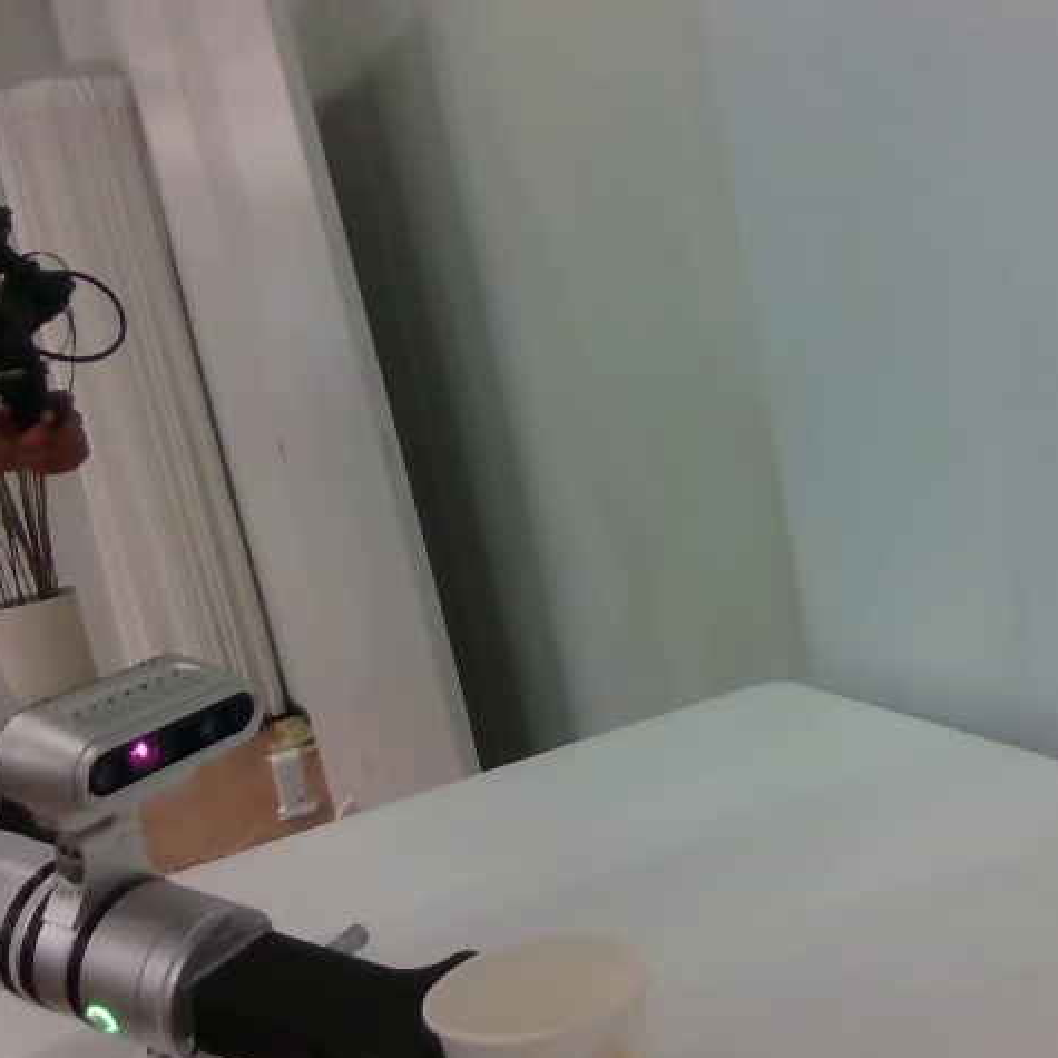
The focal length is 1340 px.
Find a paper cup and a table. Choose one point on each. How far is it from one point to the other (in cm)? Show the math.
Paper cup: at (544, 1003), depth ≈ 45.5 cm
Table: at (878, 825), depth ≈ 75.0 cm
Gap across the image ≈ 14.8 cm
Depth gap = 75.0 - 45.5 = 29.5 cm
Total distance = sqrt(gap across the image^2 + depth gap^2) = sqrt(14.8^2 + 29.5^2) = 33.0 cm
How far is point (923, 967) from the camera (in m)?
0.583
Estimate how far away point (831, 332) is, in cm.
94.1
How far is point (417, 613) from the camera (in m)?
2.002
